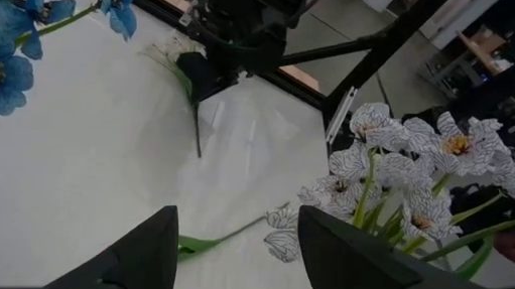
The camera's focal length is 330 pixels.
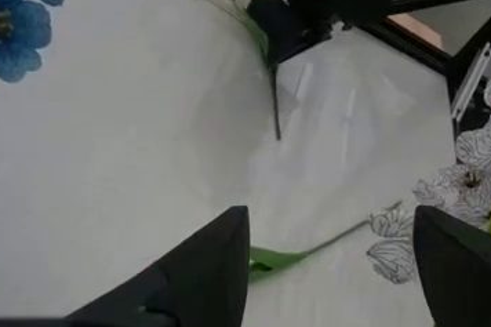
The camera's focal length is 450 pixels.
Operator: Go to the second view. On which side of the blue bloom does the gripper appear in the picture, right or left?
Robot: right
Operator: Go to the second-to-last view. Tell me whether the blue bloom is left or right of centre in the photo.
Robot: left
